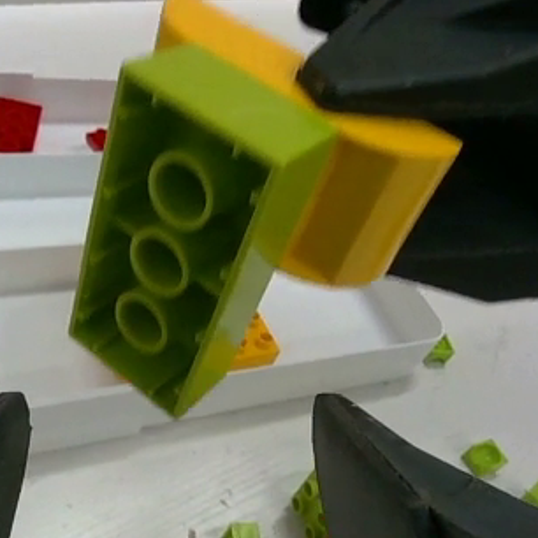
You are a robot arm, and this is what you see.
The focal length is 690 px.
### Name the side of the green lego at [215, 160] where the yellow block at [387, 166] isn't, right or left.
left

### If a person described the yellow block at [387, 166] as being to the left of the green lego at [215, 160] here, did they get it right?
no

